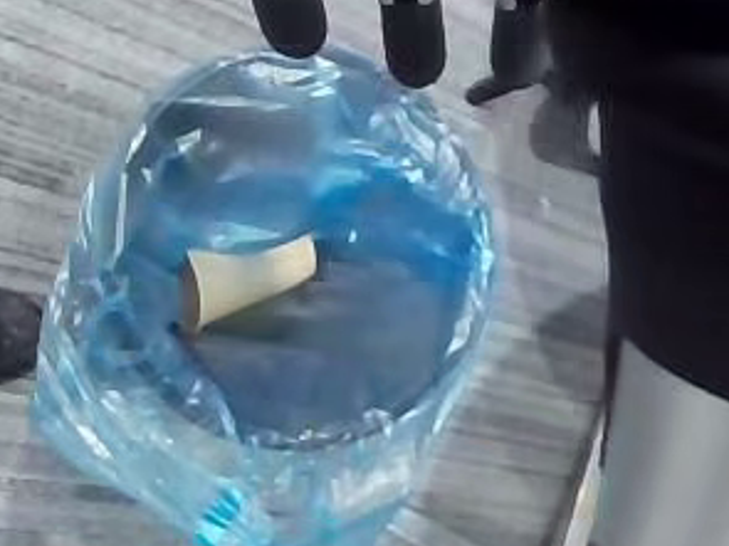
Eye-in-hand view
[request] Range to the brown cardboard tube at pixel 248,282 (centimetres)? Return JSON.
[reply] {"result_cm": 56.1}
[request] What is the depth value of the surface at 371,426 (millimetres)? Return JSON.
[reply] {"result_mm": 452}
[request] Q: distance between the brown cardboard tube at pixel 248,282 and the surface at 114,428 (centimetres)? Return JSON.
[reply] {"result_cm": 19.1}
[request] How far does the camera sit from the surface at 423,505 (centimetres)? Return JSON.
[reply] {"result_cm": 74.1}
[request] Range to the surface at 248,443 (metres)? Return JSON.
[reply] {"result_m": 0.418}
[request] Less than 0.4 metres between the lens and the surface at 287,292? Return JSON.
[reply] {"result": false}
